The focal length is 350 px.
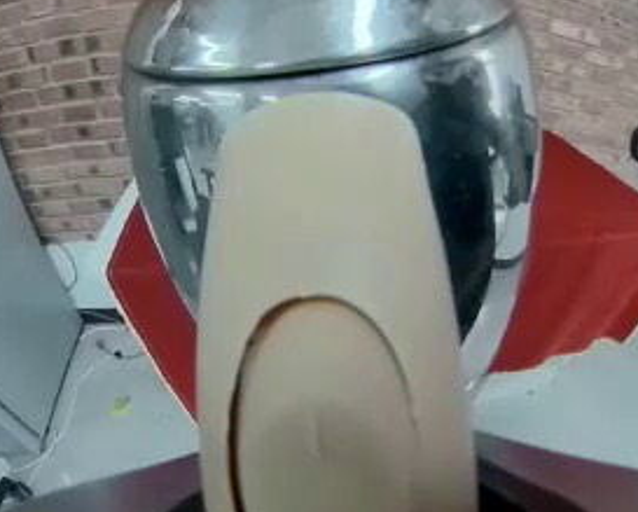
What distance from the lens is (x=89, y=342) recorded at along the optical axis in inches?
47.47

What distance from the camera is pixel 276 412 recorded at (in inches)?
2.58

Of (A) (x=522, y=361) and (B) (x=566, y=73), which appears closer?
(A) (x=522, y=361)

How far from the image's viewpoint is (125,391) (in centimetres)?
107.6

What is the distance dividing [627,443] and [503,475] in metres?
1.402

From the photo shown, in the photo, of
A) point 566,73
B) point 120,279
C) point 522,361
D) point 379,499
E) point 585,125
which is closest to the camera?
point 379,499

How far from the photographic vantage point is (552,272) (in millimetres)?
572

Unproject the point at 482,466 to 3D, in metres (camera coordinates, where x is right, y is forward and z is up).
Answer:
(0.039, 0.074, -0.052)

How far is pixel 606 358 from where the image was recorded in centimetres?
110.9

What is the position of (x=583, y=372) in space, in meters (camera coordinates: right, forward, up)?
(0.982, 1.080, -0.455)

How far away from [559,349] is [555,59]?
0.880 m

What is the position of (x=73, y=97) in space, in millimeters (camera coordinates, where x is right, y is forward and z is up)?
(-680, 827, 424)

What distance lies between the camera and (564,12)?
76.9 centimetres

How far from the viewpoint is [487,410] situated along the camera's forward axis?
40.35 inches

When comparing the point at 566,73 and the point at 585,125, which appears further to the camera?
the point at 585,125

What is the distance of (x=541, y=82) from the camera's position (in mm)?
911

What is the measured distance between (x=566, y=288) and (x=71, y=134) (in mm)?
1317

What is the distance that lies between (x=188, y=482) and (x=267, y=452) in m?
0.028

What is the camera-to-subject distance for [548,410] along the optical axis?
0.995 metres

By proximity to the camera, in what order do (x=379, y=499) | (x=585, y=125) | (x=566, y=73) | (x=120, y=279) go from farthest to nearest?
(x=585, y=125) → (x=566, y=73) → (x=120, y=279) → (x=379, y=499)

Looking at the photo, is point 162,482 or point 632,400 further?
point 632,400

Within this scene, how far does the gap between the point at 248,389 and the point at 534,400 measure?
130.5 centimetres

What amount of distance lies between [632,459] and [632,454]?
18 millimetres
